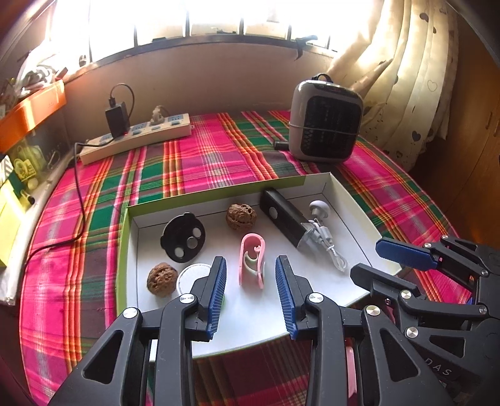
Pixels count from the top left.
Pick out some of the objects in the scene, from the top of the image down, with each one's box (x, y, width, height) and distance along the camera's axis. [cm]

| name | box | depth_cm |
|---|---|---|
| portable space heater | [289, 80, 74, 83] | 24.4 |
| black power adapter | [105, 83, 30, 55] | 28.2 |
| white power strip | [79, 114, 112, 51] | 33.1 |
| white cardboard tray | [119, 173, 282, 184] | 14.4 |
| white coiled cable | [308, 201, 40, 71] | 20.4 |
| brown walnut | [226, 204, 31, 27] | 18.3 |
| black round plastic part | [160, 212, 46, 51] | 16.7 |
| pink plastic clip | [239, 233, 26, 56] | 17.7 |
| brown walnut | [147, 262, 31, 35] | 13.5 |
| white round lid | [176, 263, 35, 32] | 12.9 |

